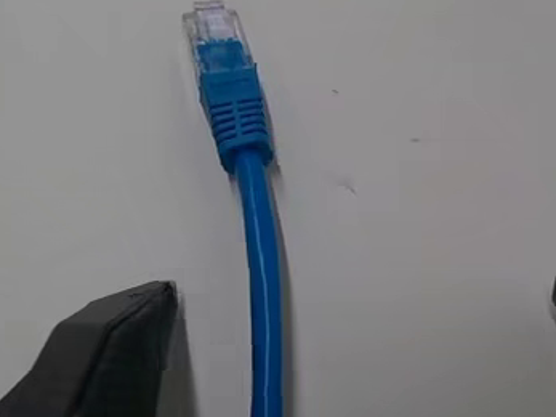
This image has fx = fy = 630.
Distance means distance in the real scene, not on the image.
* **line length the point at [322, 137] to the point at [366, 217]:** 0.8 inches
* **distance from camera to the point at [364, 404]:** 3.8 inches
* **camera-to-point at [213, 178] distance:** 4.8 inches
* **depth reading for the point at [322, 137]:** 5.0 inches
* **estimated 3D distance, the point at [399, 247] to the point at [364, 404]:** 1.2 inches
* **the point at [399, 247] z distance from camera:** 4.4 inches
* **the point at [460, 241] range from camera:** 4.4 inches
